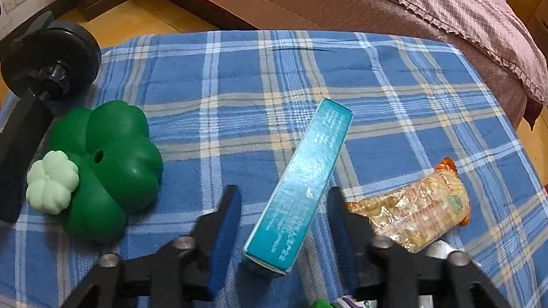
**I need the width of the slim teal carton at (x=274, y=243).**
roughly 19 mm

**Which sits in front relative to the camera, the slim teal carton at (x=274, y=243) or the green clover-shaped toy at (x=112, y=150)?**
The slim teal carton is in front.

